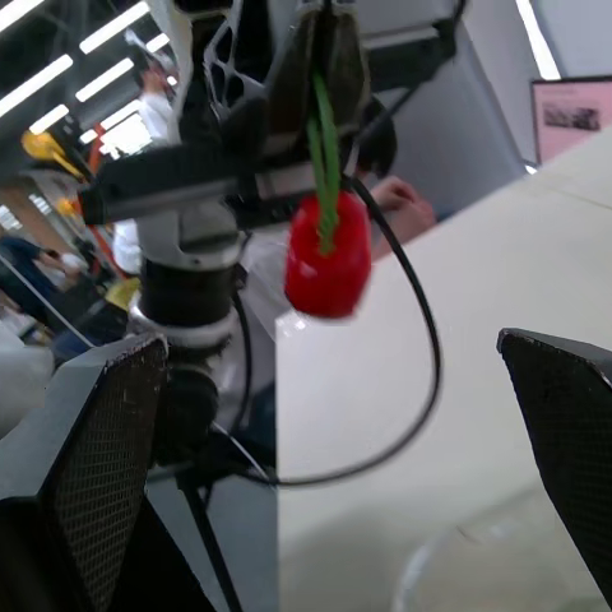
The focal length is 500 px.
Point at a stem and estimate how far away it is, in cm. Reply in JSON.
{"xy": [330, 143], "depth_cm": 9.4}
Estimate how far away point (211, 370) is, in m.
0.327
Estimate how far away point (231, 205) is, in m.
0.143
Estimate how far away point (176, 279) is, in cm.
28.5
